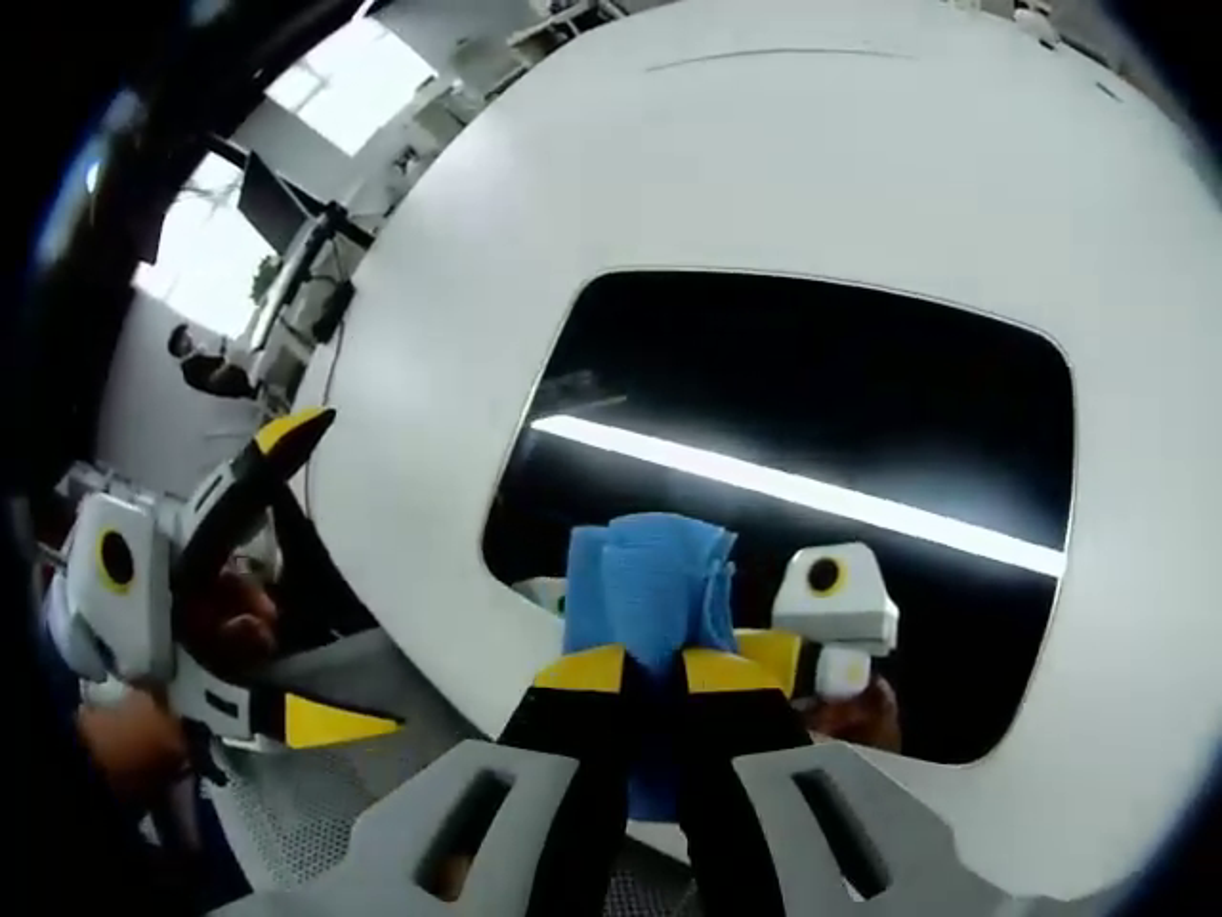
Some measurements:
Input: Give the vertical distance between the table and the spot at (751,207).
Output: approx. 0.0 cm
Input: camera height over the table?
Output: approx. 13.7 cm
